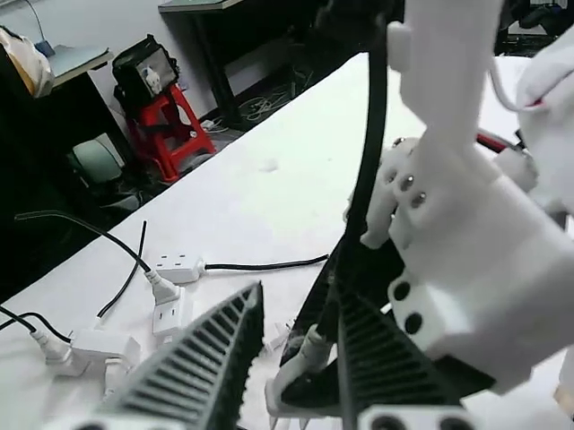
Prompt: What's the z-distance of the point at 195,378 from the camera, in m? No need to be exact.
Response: 0.09 metres

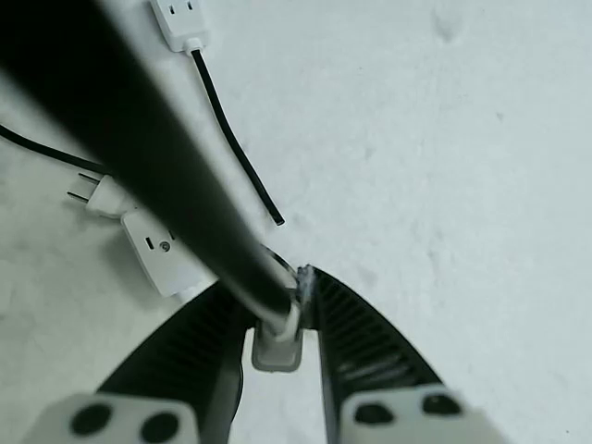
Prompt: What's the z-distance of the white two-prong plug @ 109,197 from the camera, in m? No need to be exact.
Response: 0.24 metres

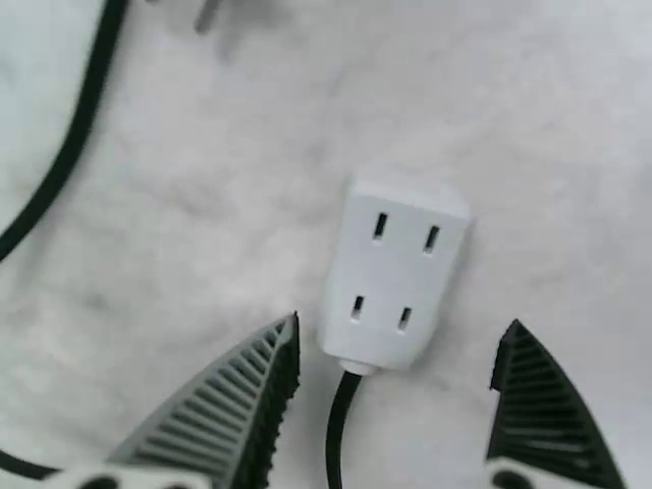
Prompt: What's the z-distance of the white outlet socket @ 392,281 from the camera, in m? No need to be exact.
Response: 0.12 metres

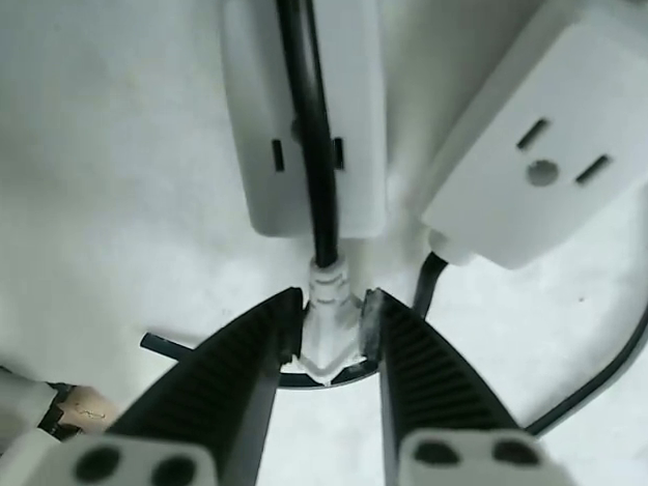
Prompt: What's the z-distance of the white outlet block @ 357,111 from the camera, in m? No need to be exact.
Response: 0.09 metres

